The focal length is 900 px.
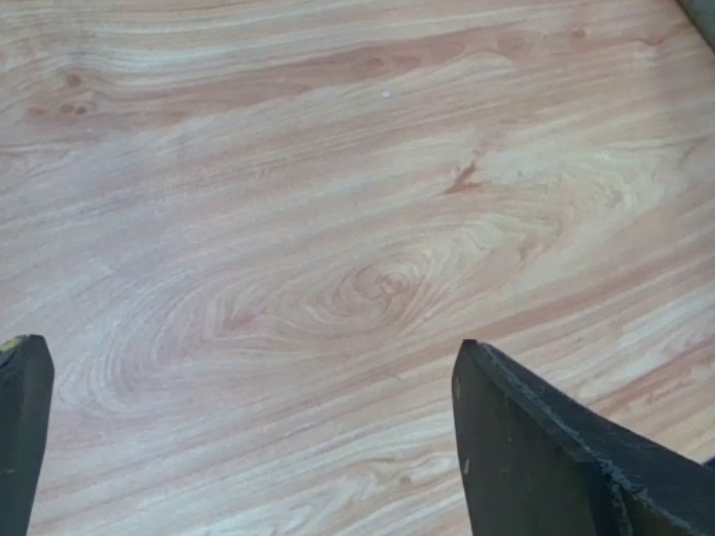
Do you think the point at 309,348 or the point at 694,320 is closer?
the point at 309,348

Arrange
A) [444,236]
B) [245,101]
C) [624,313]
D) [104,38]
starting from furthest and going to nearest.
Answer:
1. [624,313]
2. [444,236]
3. [245,101]
4. [104,38]

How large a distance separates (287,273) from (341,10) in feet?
0.387

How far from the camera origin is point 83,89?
12.89 inches

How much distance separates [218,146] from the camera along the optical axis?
36.1 cm

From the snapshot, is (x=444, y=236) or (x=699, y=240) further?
(x=699, y=240)

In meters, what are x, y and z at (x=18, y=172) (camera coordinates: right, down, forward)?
(-0.124, -0.035, 0.315)

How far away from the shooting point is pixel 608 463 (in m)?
0.096

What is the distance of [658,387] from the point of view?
534mm

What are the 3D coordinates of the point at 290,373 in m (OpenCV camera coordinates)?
(-0.030, 0.045, 0.387)

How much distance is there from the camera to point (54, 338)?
0.325 metres

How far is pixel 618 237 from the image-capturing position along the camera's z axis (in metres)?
0.507

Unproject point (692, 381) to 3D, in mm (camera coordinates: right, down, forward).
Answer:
(192, 66, 551)

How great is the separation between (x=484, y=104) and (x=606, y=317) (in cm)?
14.1

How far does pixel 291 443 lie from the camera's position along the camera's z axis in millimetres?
389

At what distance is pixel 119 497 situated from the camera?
34.4 centimetres

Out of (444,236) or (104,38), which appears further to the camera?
(444,236)

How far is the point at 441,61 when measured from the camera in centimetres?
42.8

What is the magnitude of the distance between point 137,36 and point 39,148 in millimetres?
59

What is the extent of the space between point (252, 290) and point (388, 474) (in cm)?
11.4

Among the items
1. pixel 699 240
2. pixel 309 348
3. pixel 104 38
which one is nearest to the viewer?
pixel 104 38

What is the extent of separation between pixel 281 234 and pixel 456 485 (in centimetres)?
15.7
